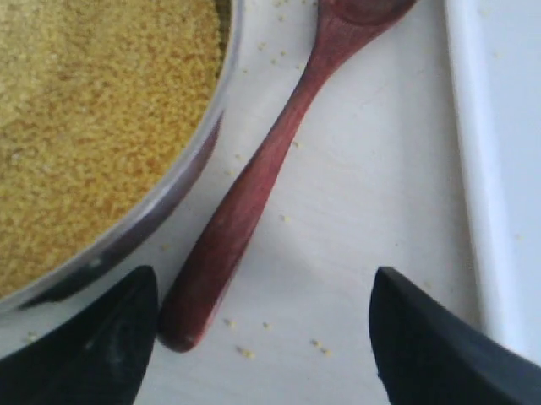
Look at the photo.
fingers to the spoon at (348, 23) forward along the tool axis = 80 mm
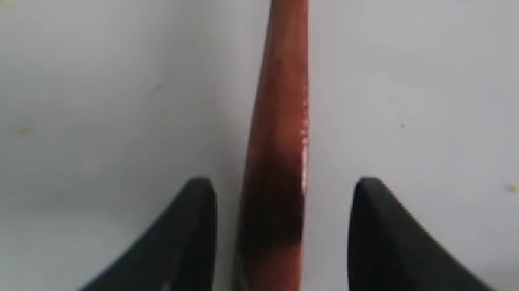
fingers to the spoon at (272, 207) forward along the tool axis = 9 mm
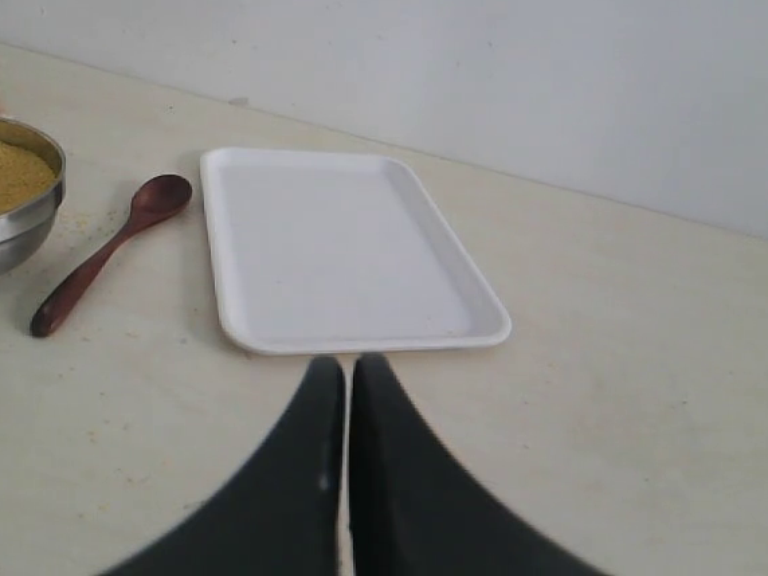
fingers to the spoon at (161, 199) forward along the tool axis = 376 mm
